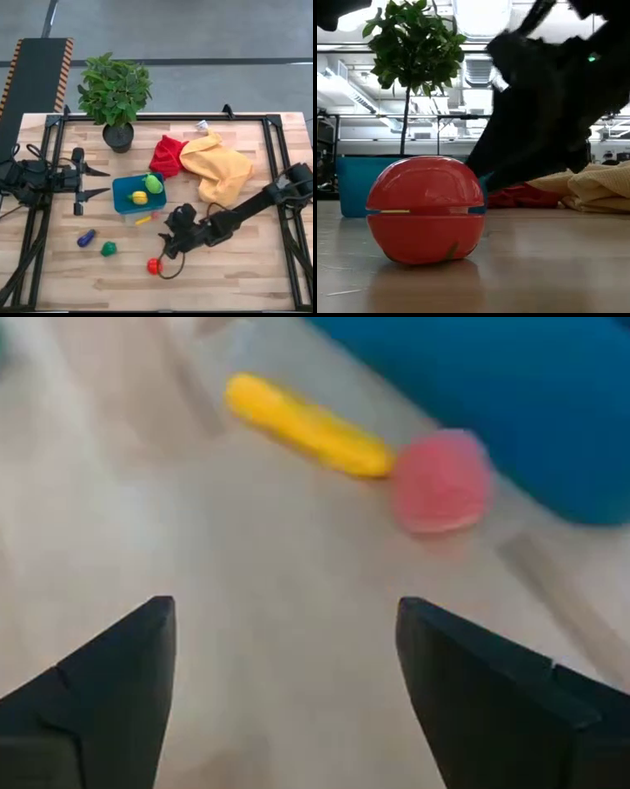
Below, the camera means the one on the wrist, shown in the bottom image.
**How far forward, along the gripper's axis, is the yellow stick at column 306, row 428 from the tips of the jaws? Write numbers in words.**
seven centimetres

